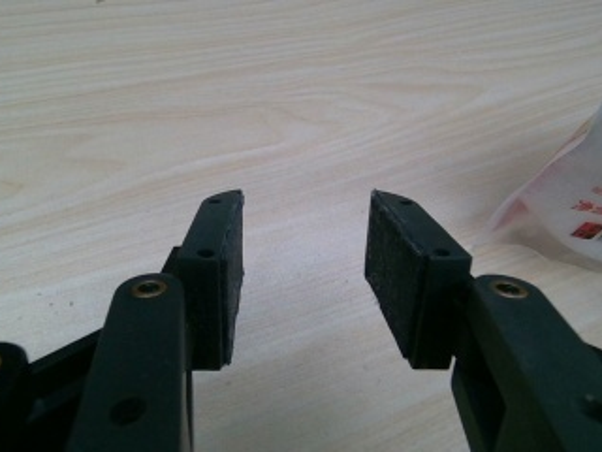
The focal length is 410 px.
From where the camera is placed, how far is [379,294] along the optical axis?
10.8 centimetres

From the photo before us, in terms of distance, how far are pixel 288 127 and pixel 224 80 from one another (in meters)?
0.05

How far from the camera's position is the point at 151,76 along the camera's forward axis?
20.6 centimetres

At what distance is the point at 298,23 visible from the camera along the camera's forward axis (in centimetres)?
25.1

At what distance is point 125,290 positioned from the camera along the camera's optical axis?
0.07m

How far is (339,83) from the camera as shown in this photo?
222 millimetres

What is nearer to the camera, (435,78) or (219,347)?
(219,347)

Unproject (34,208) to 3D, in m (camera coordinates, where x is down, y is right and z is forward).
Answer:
(-0.007, -0.105, 0.154)

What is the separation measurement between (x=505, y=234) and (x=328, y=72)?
0.410 ft

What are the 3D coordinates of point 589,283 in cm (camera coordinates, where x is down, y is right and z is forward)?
(2.3, 11.6, 17.0)

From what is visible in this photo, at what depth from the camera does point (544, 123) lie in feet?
0.74

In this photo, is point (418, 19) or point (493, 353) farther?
point (418, 19)

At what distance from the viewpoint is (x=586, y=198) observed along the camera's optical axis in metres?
0.14

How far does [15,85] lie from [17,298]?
4.61 inches

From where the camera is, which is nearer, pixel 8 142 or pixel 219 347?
pixel 219 347

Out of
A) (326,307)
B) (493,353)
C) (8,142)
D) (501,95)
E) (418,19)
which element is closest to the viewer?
(493,353)

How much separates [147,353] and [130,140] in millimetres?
146

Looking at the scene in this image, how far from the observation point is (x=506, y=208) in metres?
0.16

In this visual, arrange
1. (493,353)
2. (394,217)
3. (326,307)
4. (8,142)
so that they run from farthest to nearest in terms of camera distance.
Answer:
(8,142)
(326,307)
(394,217)
(493,353)

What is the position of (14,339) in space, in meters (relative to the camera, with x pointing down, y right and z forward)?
(0.037, -0.093, 0.126)

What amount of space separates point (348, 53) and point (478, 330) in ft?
0.67

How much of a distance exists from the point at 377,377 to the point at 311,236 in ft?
0.19

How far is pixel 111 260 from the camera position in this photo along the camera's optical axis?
0.481ft
